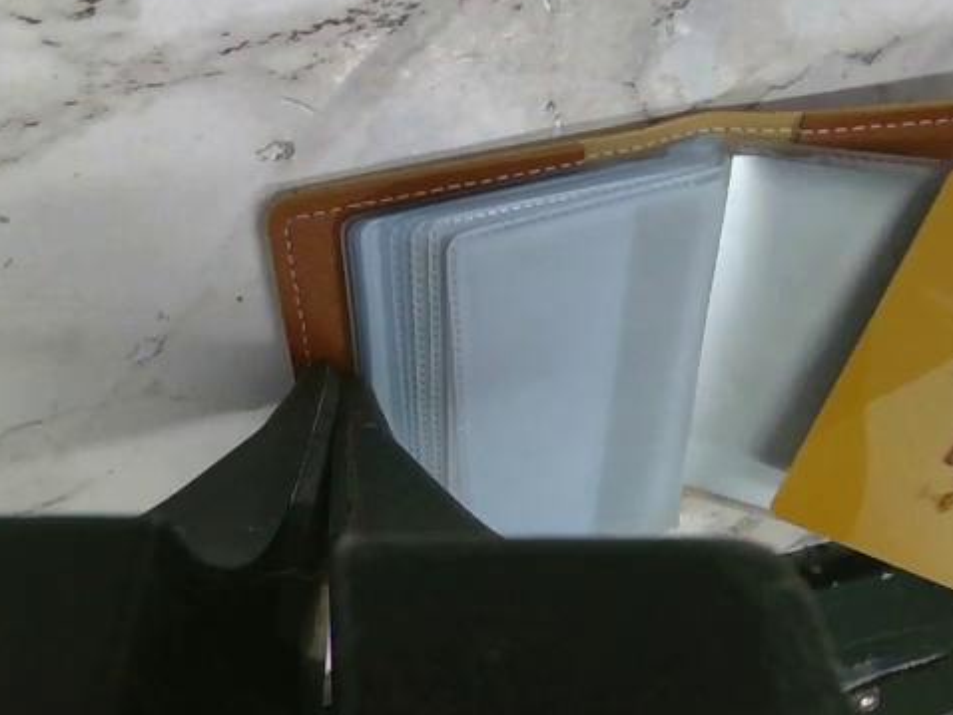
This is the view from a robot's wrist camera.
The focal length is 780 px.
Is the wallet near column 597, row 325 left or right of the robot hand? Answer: Right
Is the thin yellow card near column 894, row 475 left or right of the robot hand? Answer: Right
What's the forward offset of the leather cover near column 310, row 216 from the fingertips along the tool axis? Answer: 1.5 centimetres
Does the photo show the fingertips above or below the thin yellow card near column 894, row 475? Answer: Above
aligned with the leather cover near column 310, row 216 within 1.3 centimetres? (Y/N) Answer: N
